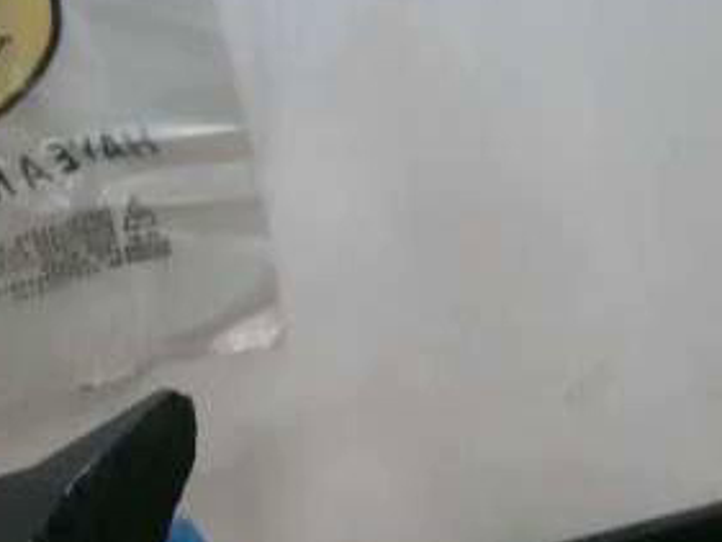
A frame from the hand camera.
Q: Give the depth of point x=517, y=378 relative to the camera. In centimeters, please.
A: 58.5 centimeters.
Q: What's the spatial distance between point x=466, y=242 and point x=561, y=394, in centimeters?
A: 11.8 centimeters.
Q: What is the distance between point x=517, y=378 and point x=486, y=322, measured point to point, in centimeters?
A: 4.3 centimeters.
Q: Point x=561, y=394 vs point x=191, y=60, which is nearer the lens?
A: Point x=191, y=60.
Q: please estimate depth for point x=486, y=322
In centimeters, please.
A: 56.8 centimeters.
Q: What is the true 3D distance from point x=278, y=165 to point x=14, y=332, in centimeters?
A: 17.8 centimeters.
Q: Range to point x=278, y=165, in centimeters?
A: 52.5 centimeters.
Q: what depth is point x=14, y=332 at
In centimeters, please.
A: 53.0 centimeters.
